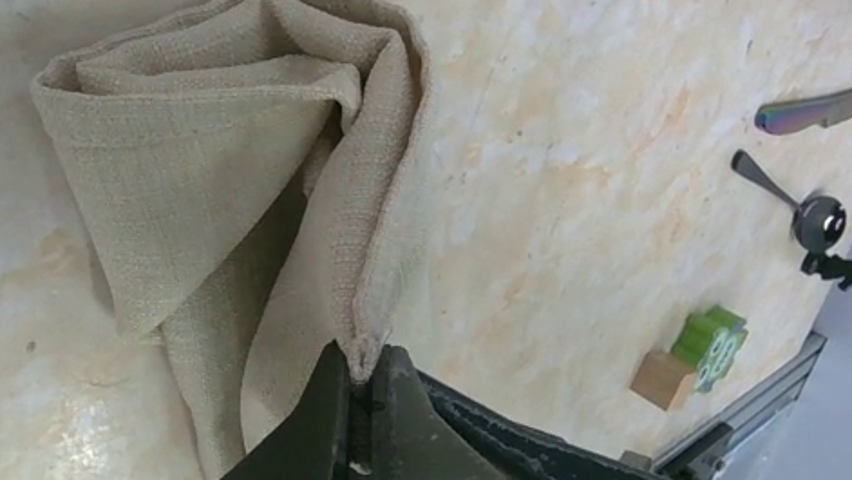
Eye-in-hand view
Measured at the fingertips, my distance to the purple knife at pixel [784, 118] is 37cm.
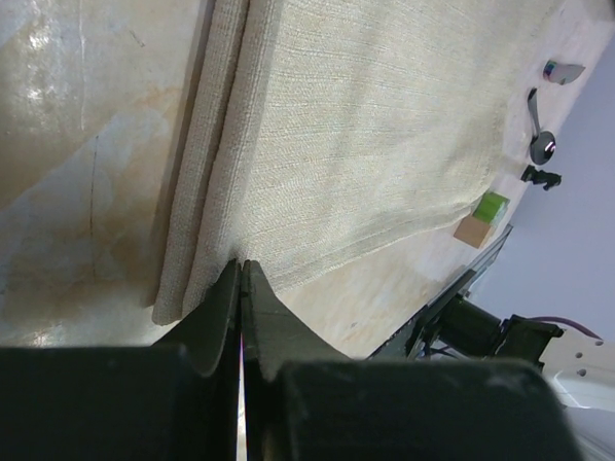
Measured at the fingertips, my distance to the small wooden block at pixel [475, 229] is 35cm.
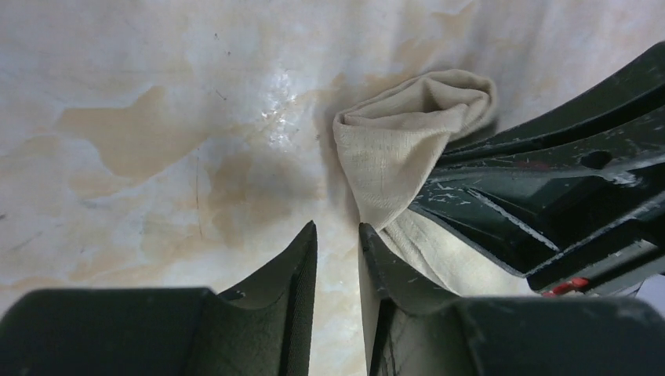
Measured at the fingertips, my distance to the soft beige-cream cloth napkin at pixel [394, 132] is 5cm.
